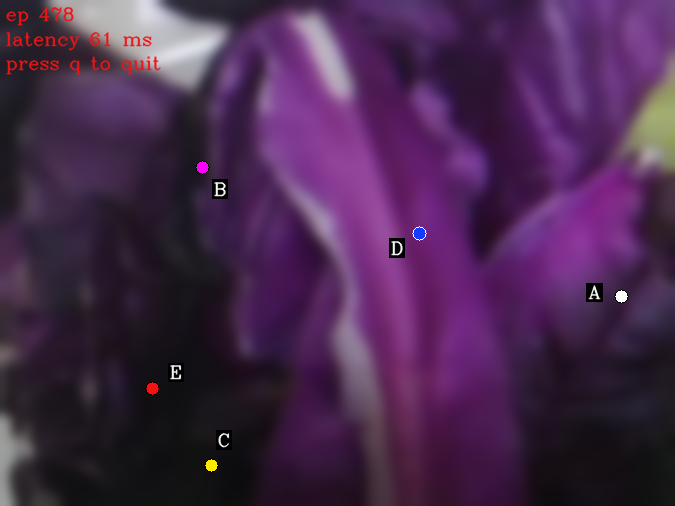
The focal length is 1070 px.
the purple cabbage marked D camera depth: 0.12 meters
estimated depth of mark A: 0.13 meters
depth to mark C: 0.12 meters
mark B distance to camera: 0.13 meters
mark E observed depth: 0.13 meters
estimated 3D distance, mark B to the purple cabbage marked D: 0.03 meters
